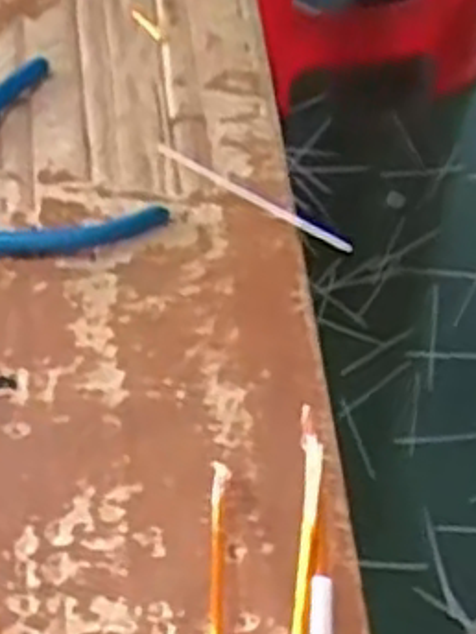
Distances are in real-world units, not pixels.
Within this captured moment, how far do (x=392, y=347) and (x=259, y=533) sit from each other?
928 mm

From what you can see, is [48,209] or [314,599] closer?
[314,599]

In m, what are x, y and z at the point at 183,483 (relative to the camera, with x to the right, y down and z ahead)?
(-0.023, 0.071, 0.450)

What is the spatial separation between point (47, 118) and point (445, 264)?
917mm

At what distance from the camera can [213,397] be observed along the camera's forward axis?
474mm

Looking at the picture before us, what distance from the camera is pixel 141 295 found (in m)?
0.506

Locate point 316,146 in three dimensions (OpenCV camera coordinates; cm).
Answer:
(10.7, -22.8, 150.6)

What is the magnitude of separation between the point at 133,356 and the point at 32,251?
7.9 cm

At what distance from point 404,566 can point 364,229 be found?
1.539ft

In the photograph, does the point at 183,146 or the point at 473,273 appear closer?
the point at 183,146

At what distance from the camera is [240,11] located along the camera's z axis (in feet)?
1.976

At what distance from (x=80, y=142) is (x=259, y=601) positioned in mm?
260

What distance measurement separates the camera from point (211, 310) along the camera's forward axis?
0.497 meters

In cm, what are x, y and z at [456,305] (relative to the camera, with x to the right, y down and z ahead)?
(28.0, -1.3, 138.3)

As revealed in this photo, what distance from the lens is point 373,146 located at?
151.5 cm

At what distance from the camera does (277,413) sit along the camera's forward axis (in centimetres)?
46.4

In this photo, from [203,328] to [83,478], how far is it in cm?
9.0

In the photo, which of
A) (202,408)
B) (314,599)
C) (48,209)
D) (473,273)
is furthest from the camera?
(473,273)

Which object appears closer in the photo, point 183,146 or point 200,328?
point 200,328

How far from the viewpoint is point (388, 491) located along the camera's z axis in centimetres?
123.8

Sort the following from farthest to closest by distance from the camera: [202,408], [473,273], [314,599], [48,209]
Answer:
[473,273]
[48,209]
[202,408]
[314,599]

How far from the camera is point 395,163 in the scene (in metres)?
1.531

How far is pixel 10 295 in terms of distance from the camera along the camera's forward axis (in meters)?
0.511
